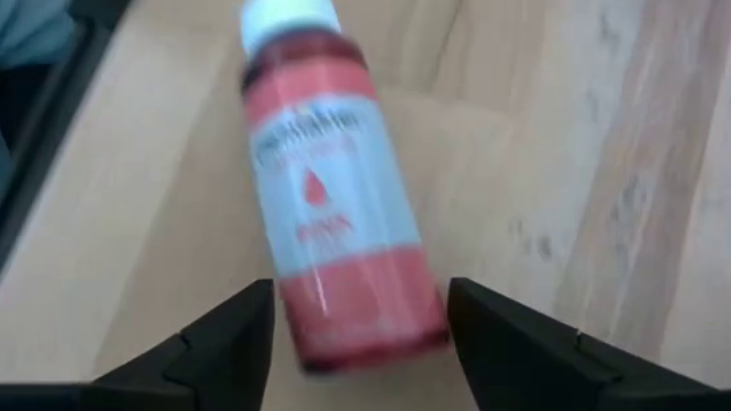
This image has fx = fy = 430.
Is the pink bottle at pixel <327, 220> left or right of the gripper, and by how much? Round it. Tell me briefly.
About 1 centimeter to the left, I think.
